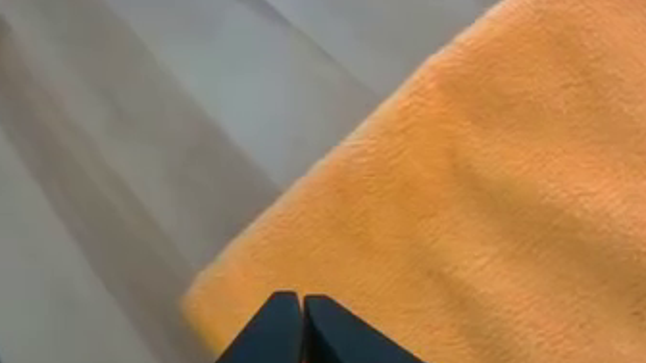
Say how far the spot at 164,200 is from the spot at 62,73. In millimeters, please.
89 millimeters.
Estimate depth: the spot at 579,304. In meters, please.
0.173 meters.
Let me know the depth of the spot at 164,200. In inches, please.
9.3 inches.
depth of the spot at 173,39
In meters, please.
0.253 meters.
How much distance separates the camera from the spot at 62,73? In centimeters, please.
27.5 centimeters.
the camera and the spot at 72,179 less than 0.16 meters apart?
No.
